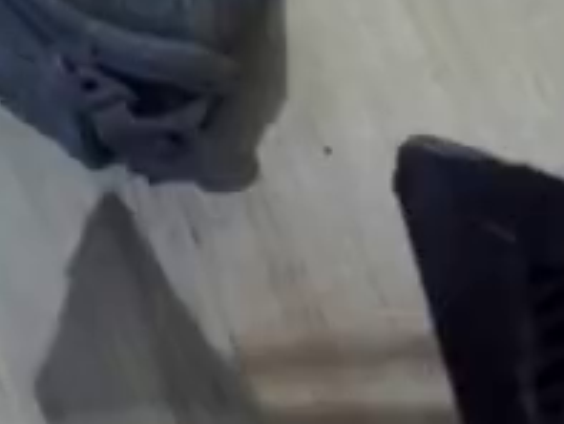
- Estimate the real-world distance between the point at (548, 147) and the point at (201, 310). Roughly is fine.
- approx. 9 cm
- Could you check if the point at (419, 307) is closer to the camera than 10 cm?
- no
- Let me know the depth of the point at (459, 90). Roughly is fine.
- approx. 25 cm
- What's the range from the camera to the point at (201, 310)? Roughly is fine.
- approx. 26 cm
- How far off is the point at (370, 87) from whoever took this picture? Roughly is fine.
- approx. 25 cm
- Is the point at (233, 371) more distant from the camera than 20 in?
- no
